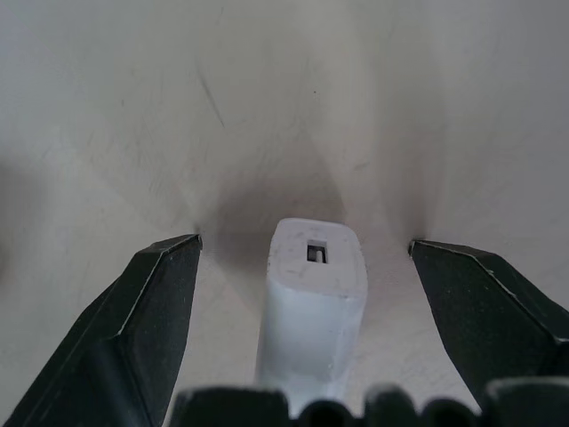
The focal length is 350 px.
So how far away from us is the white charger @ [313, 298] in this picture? 7.3 centimeters
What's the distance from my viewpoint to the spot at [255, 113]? 9.7 centimeters
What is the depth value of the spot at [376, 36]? 8.8 centimeters
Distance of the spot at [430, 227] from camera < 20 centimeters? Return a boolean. true
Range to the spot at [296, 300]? 7.4 centimeters
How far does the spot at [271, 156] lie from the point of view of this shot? 10.0 centimeters
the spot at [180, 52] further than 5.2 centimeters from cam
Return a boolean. true
